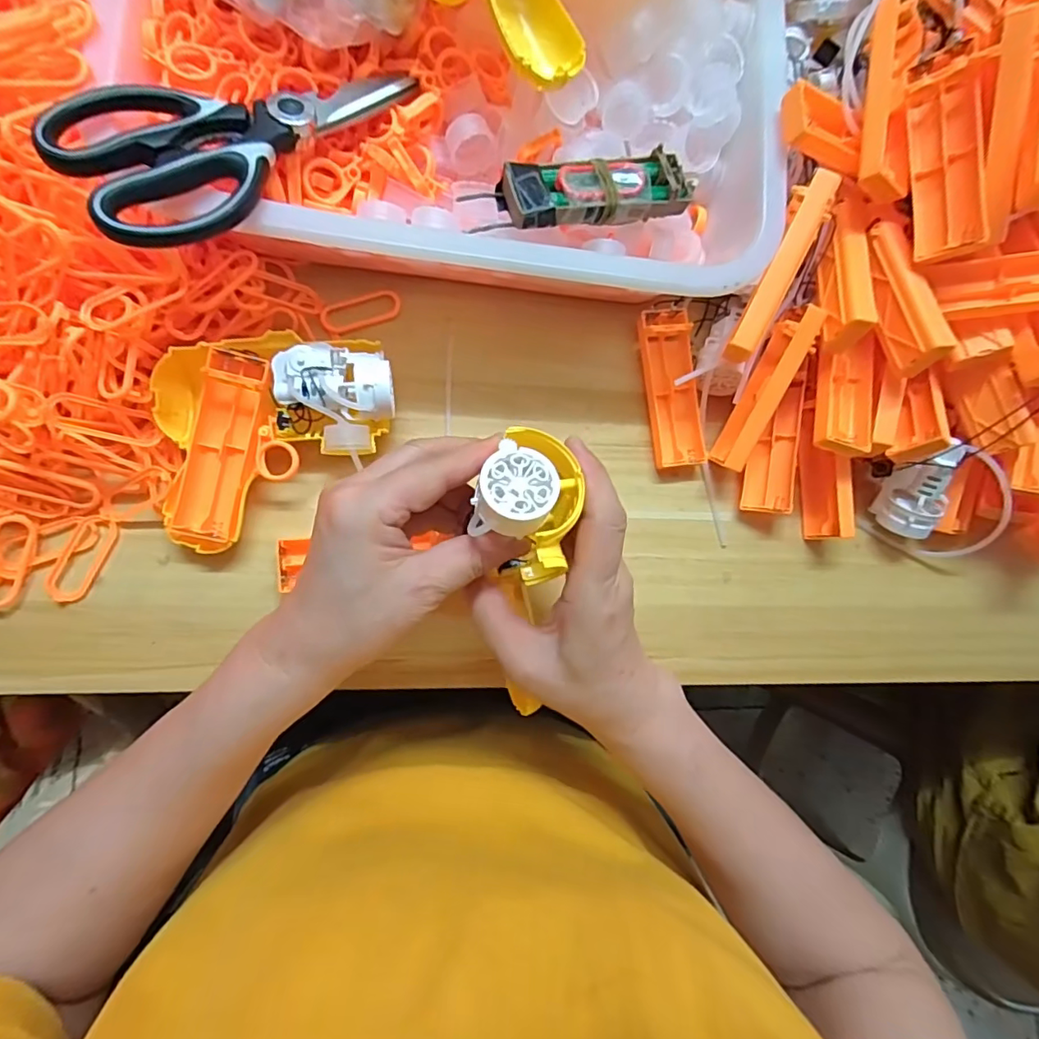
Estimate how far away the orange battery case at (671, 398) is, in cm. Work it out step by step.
Edges: (661, 306), (680, 468)
Actual size parallel to the image plane: about 11.4 cm
Size in pixels = sqrt((680 - 661)^2 + (468 - 306)^2) = 163 px
Focal length: about 540 px
Distance = focal length * actual size / size in pixels = 540 * 11.4 / 163 = 37.8 cm
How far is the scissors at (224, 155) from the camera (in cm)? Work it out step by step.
Edges: (43, 111), (411, 97)
Actual size parallel to the image plane: about 18.7 cm
Size in pixels = sqrt((411 - 43)^2 + (111 - 97)^2) = 368 px
Distance = focal length * actual size / size in pixels = 540 * 18.7 / 368 = 27.4 cm
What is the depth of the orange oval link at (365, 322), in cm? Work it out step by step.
Edges: (321, 324), (400, 300)
Actual size parallel to the image plane: about 5.6 cm
Size in pixels = sqrt((400 - 321)^2 + (324 - 300)^2) = 83 px
Distance = focal length * actual size / size in pixels = 540 * 5.6 / 83 = 36.4 cm
